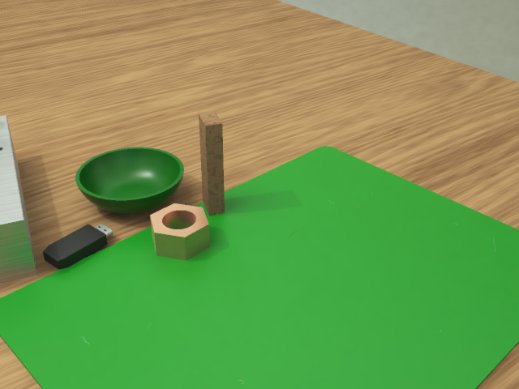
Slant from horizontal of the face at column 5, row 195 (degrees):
0
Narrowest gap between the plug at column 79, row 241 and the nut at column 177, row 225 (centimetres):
2.8
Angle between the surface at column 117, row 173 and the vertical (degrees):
44
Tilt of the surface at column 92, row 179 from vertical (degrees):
34
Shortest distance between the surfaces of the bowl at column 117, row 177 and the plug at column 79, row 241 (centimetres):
1.3
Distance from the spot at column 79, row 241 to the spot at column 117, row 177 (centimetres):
9.6
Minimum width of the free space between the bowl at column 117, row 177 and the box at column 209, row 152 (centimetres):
1.5
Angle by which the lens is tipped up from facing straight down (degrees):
58
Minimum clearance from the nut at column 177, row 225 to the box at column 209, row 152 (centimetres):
1.9
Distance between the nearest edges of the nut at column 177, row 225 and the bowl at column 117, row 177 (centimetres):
1.4
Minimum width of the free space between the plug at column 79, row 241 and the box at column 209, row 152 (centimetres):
7.4
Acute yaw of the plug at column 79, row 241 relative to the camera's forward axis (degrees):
38
